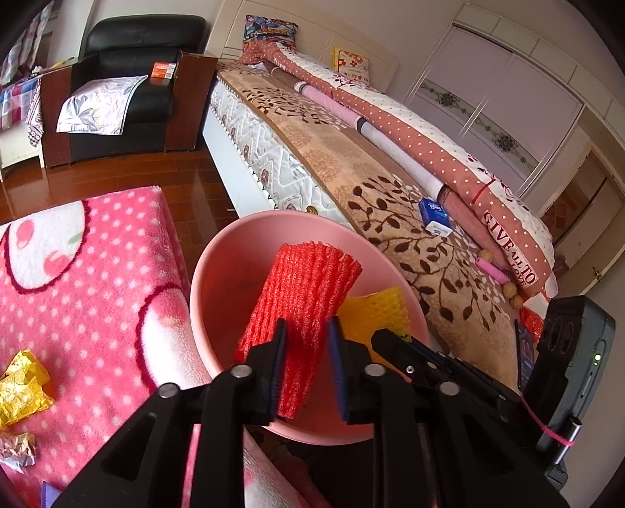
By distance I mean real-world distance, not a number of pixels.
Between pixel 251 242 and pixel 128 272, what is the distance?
0.398 feet

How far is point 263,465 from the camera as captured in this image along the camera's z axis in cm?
11.5

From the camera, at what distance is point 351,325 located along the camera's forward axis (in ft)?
0.567

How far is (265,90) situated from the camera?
2.413 feet

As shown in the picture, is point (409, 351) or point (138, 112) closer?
point (409, 351)

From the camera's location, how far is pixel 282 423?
0.378 feet

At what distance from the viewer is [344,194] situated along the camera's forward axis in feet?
1.430

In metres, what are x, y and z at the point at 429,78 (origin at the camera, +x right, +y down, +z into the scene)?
(1.390, -2.117, 2.118)

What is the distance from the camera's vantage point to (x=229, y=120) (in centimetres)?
81.3

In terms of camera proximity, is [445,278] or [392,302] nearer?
[392,302]

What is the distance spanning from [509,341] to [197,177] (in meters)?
1.261

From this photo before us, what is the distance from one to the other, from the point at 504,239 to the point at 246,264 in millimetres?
479

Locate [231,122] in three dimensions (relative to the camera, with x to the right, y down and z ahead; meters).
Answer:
(-0.304, -0.504, 0.798)

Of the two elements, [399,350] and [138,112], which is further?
[138,112]

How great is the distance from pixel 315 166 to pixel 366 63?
6.328 ft

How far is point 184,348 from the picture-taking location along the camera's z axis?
0.147 meters

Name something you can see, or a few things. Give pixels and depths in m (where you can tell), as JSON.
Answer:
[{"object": "bed", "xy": [371, 185], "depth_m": 0.453}, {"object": "tissue pack", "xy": [435, 217], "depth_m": 0.404}, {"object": "crumpled silver wrapper", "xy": [14, 451]}, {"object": "pink plastic bin", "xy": [232, 257], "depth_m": 0.218}, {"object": "yellow foil wrapper", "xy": [18, 388]}, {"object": "black armchair", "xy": [129, 74]}]

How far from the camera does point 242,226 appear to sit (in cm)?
21.3
